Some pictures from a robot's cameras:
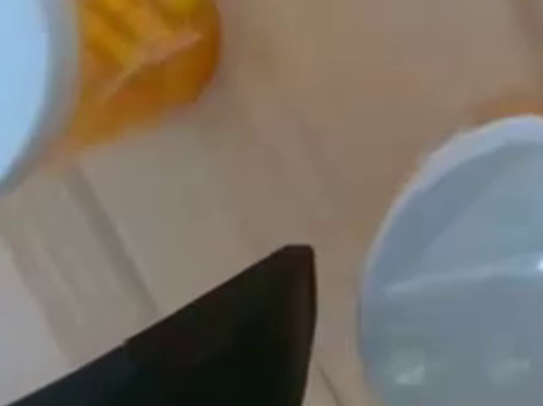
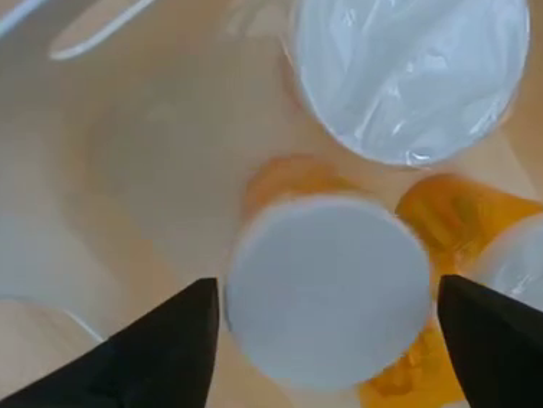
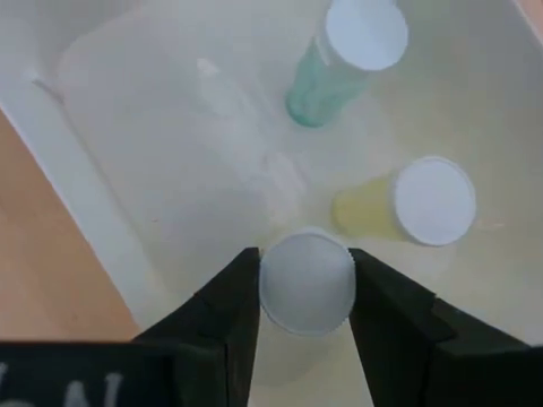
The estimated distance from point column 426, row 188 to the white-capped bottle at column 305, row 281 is 46 millimeters.
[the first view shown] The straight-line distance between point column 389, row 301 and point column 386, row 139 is 68 millimeters.
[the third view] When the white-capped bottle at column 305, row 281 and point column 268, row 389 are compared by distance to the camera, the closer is the white-capped bottle at column 305, row 281.
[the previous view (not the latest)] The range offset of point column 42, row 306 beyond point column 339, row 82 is 83 millimeters.
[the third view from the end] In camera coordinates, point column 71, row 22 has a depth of 96 millimeters.
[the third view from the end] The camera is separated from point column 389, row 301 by 87 millimeters.
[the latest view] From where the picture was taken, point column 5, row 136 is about 155 millimeters away.
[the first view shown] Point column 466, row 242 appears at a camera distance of 83 millimeters.
